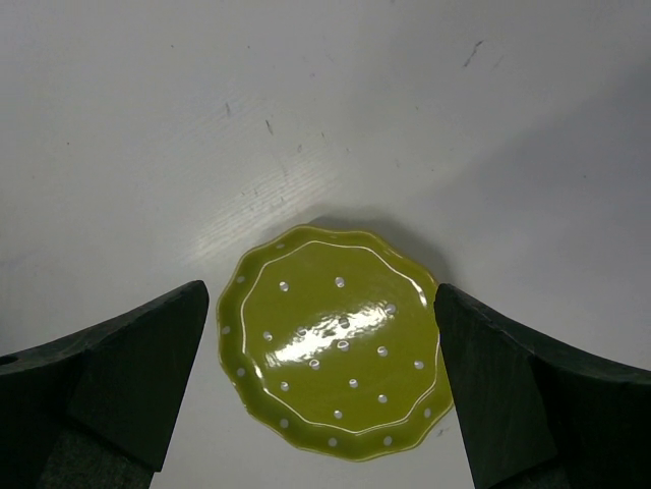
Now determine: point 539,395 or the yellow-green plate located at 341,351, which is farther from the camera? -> the yellow-green plate located at 341,351
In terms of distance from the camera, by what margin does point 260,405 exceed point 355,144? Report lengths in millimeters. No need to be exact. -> 52mm
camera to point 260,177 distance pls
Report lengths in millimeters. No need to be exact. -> 314mm
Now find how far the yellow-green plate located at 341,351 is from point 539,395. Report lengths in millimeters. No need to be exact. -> 258mm
